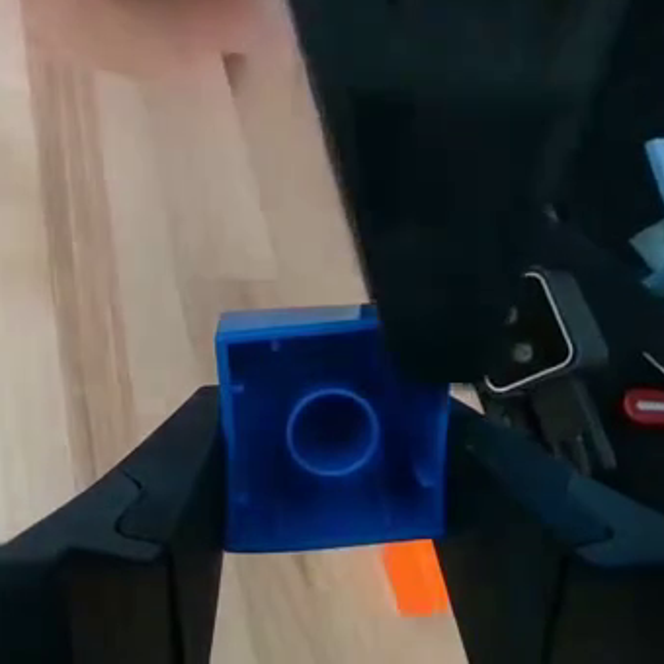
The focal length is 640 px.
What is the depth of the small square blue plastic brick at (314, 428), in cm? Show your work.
Real size ≈ 3.1 cm
Edges: (223, 433), (448, 422)
Apparent size = √((448 − 223)² + (433 − 422)²) = 225 px
Distance = focal length × real size / apparent size = 640 × 3.1 / 225 = 8.8 cm
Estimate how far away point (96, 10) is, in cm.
28.5
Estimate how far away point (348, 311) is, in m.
0.092
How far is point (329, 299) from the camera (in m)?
0.273
